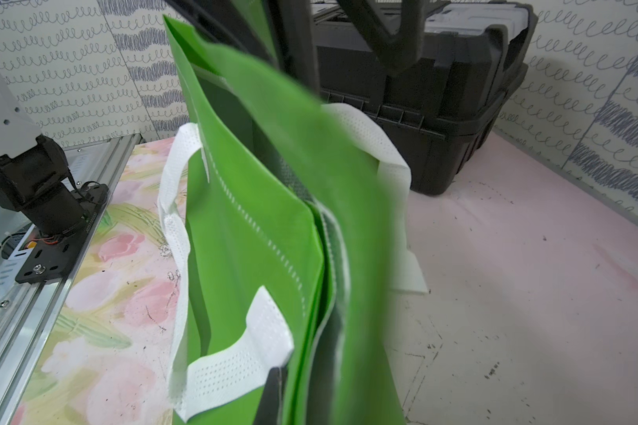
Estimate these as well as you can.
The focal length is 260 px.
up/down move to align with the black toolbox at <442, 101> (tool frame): 7.6 cm up
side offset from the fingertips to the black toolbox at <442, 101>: 17.2 cm right
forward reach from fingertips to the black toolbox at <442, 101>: 26.2 cm
